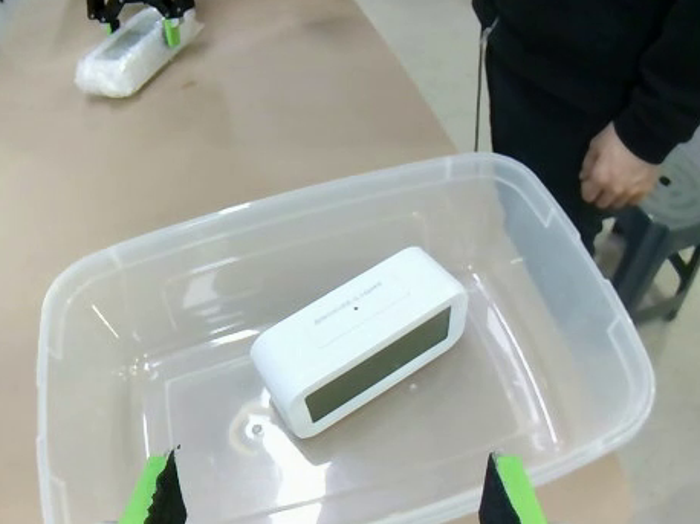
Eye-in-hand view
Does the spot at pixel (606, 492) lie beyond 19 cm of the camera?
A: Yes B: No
A
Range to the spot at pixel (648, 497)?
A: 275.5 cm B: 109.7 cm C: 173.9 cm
B
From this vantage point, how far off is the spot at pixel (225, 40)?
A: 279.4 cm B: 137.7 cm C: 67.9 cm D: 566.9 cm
C
